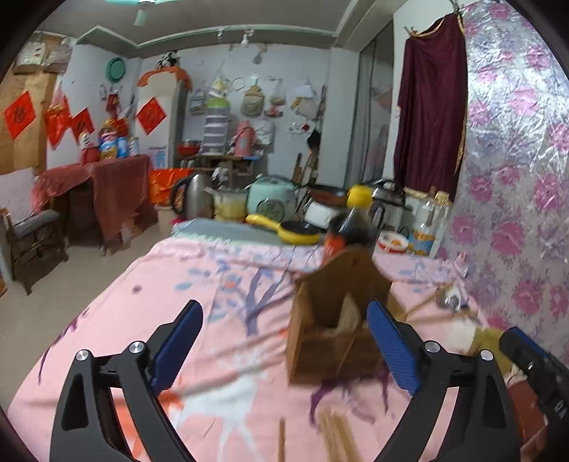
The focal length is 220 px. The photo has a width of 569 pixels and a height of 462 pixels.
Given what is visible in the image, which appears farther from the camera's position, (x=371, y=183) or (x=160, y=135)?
(x=160, y=135)

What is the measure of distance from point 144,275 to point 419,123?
4.143ft

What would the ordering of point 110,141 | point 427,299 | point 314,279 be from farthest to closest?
point 110,141 > point 427,299 > point 314,279

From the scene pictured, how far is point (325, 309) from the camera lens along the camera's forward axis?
0.929ft

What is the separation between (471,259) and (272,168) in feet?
7.149

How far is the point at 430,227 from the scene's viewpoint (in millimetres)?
739

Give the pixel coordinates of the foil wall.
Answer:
[516, 178]

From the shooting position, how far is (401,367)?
0.069 metres

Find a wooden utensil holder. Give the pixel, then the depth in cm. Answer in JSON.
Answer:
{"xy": [334, 320], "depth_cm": 28.9}

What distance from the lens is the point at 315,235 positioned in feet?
2.445

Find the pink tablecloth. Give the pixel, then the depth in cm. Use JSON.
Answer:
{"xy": [221, 284], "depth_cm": 47.1}

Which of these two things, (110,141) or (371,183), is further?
(110,141)

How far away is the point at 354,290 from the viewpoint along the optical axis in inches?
11.12

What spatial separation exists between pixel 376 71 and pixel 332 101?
69.3 cm

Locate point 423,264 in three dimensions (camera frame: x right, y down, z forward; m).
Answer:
(0.474, 0.079, 0.643)

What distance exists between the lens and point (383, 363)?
30.6 centimetres

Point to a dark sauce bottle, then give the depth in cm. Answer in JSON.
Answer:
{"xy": [356, 224], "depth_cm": 28.3}

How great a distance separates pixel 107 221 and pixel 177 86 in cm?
156.4

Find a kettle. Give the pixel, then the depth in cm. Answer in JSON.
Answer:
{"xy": [194, 195], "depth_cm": 90.1}

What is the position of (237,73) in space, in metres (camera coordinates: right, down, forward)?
(-0.549, -1.915, 1.887)

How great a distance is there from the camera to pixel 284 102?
2.046m

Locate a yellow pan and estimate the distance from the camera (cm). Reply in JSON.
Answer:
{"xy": [292, 231], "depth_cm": 75.0}

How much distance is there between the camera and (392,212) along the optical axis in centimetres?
89.6
